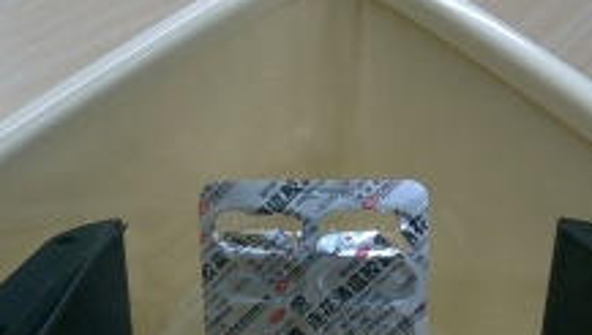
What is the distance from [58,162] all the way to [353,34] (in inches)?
3.63

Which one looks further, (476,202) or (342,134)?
(342,134)

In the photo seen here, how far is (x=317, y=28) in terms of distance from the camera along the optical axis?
176 mm

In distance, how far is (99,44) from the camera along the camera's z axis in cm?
32.9

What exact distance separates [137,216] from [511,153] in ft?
0.36

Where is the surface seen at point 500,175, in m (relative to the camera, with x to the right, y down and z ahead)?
(0.061, 0.003, 0.176)

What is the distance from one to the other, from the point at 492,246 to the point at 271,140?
0.08 meters

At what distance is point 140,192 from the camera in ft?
0.55

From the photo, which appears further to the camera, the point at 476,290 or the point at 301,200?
the point at 476,290

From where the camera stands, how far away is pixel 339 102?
205 mm

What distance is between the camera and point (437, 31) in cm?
16.0

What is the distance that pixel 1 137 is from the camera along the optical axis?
120 mm

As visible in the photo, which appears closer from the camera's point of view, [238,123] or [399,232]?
[399,232]

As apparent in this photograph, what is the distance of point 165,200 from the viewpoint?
18.0 cm

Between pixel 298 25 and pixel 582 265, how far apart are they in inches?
4.26

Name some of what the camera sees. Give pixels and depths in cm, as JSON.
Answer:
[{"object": "tub", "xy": [536, 64], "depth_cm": 14.7}]

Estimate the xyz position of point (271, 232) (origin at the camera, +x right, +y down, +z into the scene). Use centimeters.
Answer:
(-0.6, 1.7, 14.9)

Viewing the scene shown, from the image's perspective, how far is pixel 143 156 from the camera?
0.16 m
